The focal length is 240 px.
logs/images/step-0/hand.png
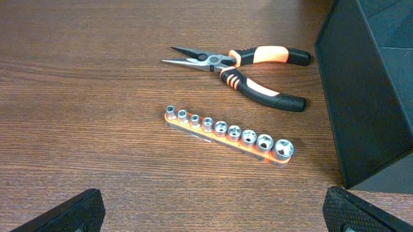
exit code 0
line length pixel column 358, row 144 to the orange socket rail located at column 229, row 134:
10.1 centimeters
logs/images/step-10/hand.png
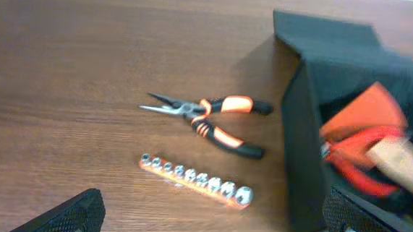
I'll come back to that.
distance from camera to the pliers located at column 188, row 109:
29.7 centimeters
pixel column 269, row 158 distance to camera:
27.6 centimeters
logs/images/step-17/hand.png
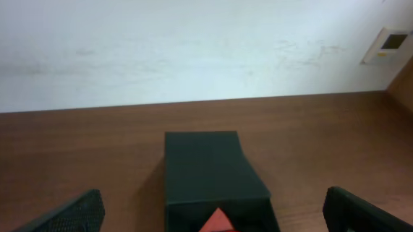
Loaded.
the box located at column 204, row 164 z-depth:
54.6 centimeters
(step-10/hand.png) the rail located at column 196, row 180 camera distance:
23.9 centimeters
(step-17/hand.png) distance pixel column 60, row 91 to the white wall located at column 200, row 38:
39.5 centimeters
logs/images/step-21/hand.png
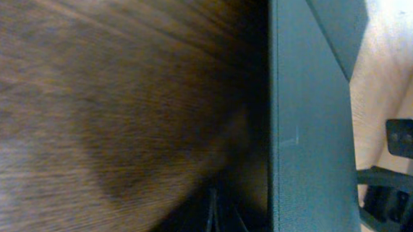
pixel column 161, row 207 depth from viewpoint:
12.7 centimeters
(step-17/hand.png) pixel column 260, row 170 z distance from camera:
58.1 centimeters
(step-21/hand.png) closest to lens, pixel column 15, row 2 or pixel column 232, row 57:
pixel column 15, row 2
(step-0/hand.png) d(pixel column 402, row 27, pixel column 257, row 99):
17.8 centimeters
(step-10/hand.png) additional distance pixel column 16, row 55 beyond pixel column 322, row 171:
17.5 centimeters
